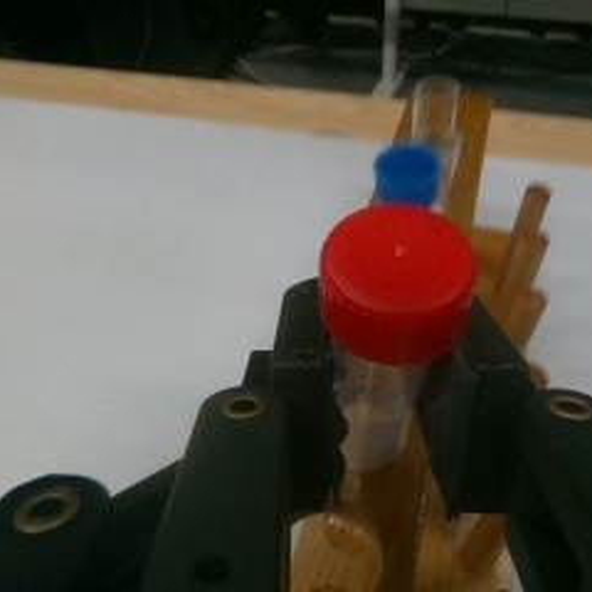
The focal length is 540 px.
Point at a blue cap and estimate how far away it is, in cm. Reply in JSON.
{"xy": [408, 161], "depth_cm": 13.3}
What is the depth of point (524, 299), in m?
0.16
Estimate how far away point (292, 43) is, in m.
1.96
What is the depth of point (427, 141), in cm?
18.8
